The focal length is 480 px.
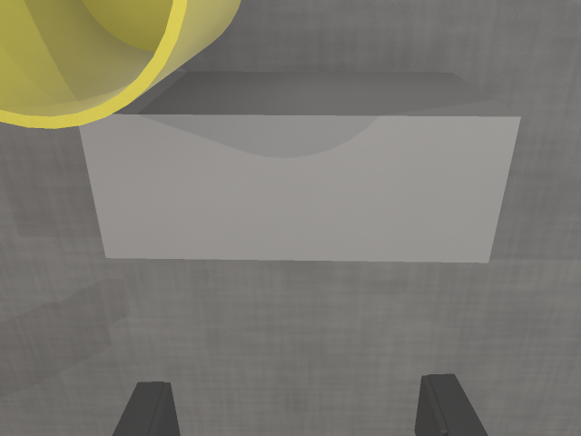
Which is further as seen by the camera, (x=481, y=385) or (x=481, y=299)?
(x=481, y=385)

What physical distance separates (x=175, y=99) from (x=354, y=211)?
0.245 ft

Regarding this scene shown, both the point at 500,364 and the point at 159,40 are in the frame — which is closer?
the point at 159,40

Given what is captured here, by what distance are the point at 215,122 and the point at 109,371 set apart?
8.75 inches

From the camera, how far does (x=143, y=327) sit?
0.289 meters

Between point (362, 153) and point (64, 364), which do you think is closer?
point (362, 153)

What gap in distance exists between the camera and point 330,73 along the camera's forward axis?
0.216 metres

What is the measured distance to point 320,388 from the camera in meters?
0.309

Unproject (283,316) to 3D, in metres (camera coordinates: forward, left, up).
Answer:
(0.283, 0.004, -0.059)

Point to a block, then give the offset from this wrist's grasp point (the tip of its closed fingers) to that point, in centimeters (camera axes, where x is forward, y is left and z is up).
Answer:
[302, 168], offset (4.1, -0.3, 6.3)

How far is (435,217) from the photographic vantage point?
0.165m

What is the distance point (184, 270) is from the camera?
26.9 cm

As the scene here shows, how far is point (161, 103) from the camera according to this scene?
0.539 ft

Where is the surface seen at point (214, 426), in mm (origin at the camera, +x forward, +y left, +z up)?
(327, 52, -143)

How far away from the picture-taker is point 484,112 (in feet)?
0.504

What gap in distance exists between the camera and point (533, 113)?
22.5 centimetres

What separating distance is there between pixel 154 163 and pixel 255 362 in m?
0.181

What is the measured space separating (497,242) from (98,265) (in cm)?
22.2
